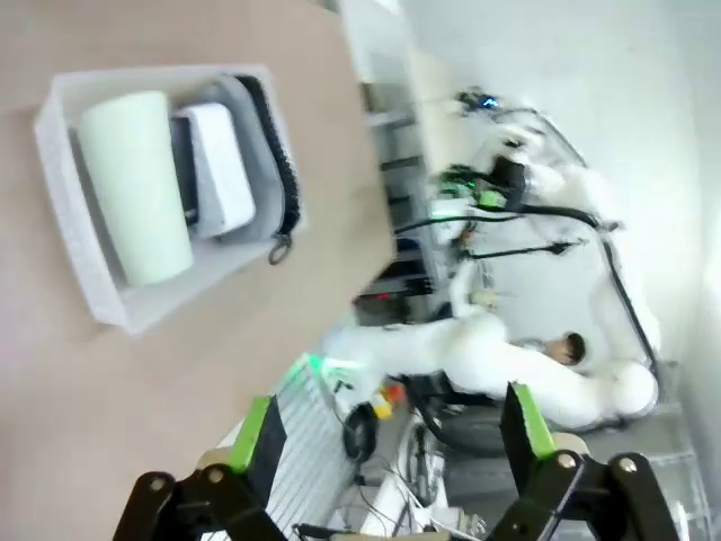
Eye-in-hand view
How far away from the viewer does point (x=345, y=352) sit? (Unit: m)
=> 0.90
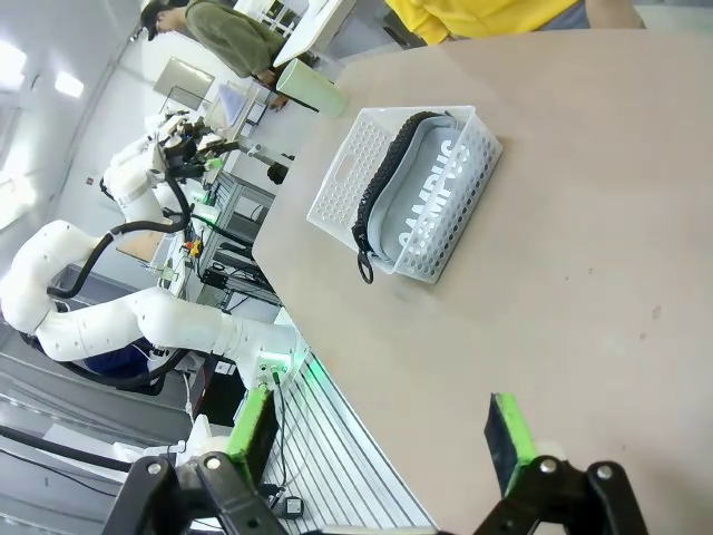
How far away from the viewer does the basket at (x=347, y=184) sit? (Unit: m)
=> 0.68
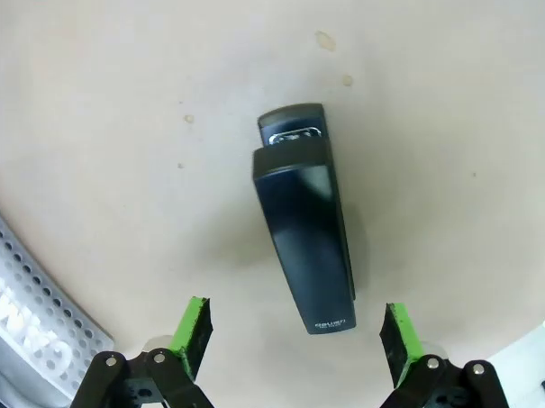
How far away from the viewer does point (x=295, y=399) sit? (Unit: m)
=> 0.25
